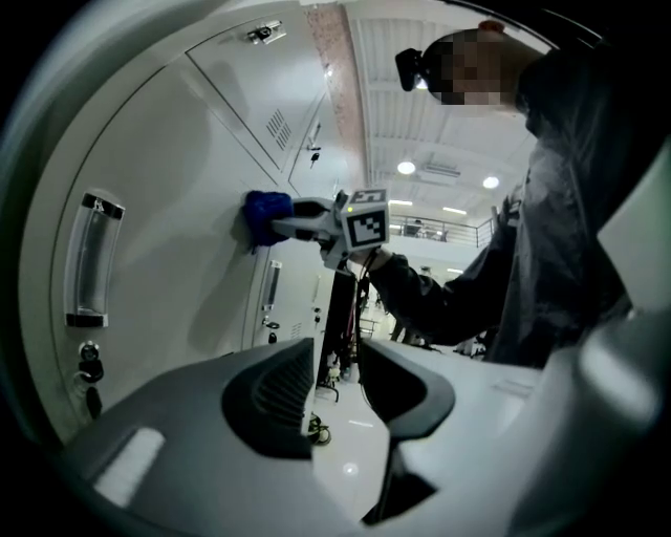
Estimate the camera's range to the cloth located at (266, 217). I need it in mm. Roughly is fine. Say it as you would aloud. two hundred twenty-one millimetres
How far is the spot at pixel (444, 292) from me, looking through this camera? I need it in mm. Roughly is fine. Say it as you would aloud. three hundred thirty-seven millimetres
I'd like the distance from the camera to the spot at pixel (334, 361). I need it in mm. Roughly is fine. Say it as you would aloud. one thousand five hundred fifty-nine millimetres
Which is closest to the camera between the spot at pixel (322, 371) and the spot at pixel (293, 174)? the spot at pixel (293, 174)
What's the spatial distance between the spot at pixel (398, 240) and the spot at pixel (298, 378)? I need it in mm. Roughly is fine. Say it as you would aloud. four thousand seven hundred sixty-nine millimetres
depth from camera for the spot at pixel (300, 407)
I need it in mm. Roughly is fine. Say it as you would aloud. eighty millimetres
